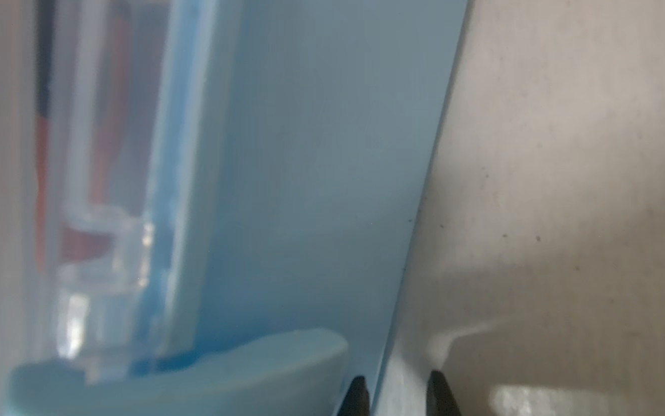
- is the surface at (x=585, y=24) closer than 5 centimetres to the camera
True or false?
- False.
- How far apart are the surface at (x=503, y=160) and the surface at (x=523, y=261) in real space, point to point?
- 0.024 metres.
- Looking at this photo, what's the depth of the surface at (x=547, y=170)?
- 0.073 metres.
